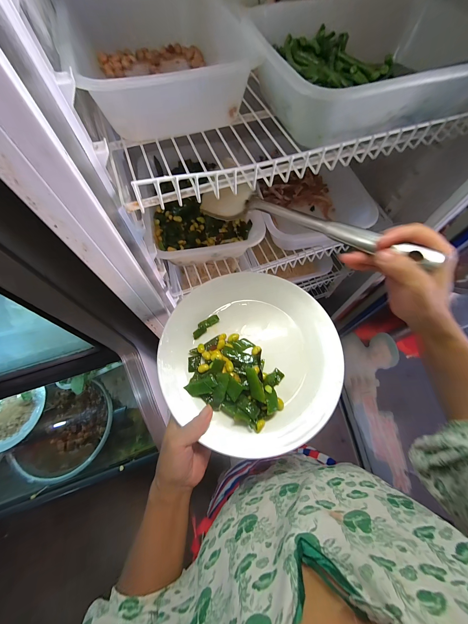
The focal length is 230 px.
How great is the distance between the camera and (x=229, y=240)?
0.470 m

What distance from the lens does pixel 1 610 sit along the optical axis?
1065 millimetres

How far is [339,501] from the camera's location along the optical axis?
0.244 metres

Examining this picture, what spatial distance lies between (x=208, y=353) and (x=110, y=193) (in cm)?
22.1

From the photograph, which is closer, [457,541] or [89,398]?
[457,541]

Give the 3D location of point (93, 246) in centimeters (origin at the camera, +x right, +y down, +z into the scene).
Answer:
(-12.5, -5.9, 20.6)

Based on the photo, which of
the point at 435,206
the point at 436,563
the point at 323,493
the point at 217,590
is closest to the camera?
the point at 436,563

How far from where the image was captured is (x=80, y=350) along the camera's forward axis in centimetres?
59.6

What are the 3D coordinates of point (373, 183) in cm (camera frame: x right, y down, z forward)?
(31.2, -28.7, 51.6)

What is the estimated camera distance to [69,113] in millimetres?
188

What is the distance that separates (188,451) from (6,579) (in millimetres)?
1734

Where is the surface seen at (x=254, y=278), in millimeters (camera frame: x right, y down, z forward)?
(32, -53, 364)

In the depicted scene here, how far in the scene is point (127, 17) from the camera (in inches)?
13.90

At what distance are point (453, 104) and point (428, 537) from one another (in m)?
0.475

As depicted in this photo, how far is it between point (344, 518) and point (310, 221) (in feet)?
1.108

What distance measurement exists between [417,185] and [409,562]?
1.821 feet

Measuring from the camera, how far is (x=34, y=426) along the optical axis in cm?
76.3

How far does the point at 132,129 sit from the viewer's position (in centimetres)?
27.8

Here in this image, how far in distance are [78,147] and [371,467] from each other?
45.53 inches

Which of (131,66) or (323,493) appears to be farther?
(131,66)

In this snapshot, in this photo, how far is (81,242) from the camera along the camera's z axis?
197mm

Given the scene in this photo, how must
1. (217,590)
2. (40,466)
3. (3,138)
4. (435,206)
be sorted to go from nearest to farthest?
(3,138)
(217,590)
(435,206)
(40,466)

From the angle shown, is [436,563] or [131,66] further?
[131,66]
